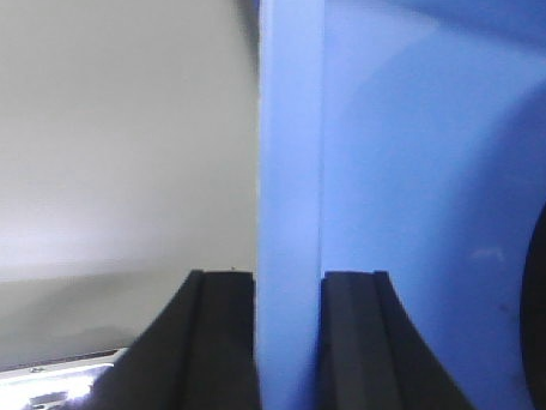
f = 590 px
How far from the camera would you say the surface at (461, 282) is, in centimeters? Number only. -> 17.1
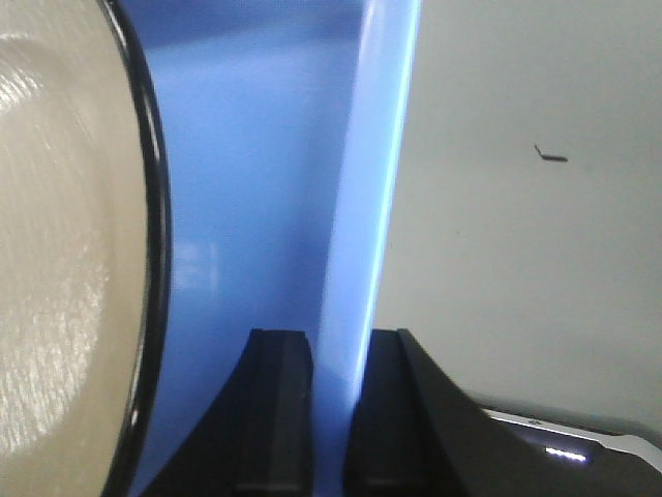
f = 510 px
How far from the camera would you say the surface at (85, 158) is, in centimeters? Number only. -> 14.9
